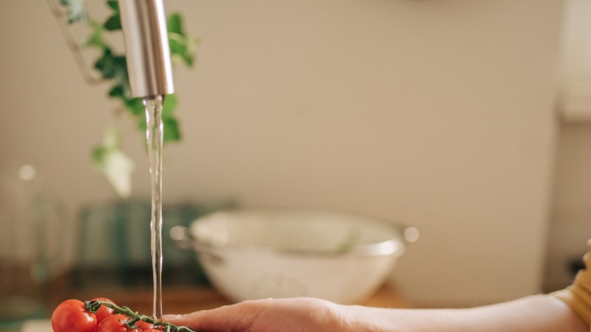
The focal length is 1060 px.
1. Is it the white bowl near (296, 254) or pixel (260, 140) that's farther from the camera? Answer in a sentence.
My answer is pixel (260, 140).
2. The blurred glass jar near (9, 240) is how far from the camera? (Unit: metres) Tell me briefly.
1.28 metres, roughly.
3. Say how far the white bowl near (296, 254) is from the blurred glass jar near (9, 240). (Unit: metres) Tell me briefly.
About 0.35 metres apart.
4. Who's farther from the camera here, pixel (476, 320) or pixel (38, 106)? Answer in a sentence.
It's pixel (38, 106).
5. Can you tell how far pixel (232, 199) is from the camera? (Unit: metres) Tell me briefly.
Depth: 1.44 metres.
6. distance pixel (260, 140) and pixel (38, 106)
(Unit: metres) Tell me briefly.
Looks like 0.30 metres.
